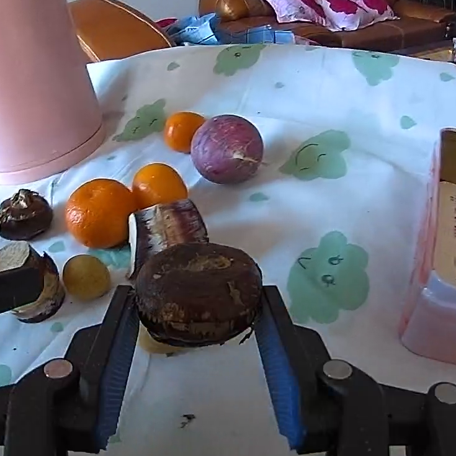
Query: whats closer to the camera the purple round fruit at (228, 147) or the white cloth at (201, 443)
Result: The white cloth.
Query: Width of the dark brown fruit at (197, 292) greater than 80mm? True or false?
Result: False
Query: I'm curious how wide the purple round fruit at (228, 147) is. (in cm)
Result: It's about 5.1cm across.
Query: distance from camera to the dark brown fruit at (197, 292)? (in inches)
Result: The dark brown fruit at (197, 292) sits about 4.1in away.
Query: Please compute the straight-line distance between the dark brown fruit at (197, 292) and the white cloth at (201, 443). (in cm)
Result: Roughly 7.8cm.
